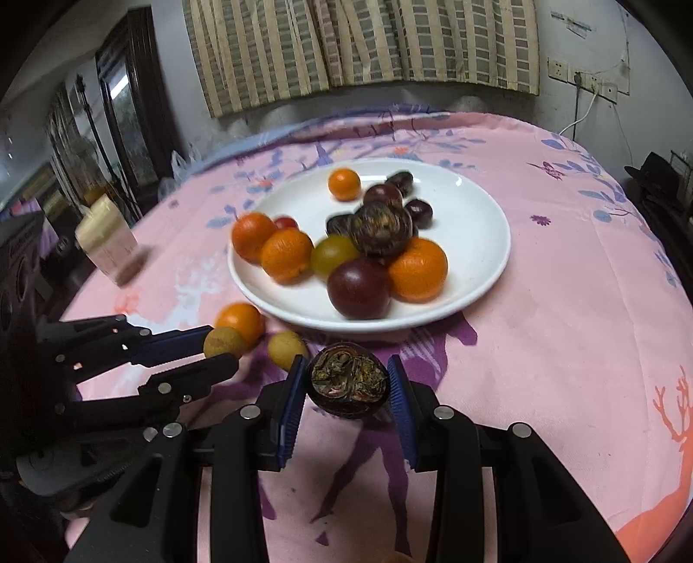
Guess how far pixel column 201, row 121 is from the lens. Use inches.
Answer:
About 43.5 in.
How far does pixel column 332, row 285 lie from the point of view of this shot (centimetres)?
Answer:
About 16.7 cm.
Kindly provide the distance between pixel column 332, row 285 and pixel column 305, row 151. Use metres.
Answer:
About 0.398 m.
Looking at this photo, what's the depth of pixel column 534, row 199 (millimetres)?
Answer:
About 260 mm.
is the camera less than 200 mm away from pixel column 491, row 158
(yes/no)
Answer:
No.
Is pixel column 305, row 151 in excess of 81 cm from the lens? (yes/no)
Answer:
No.
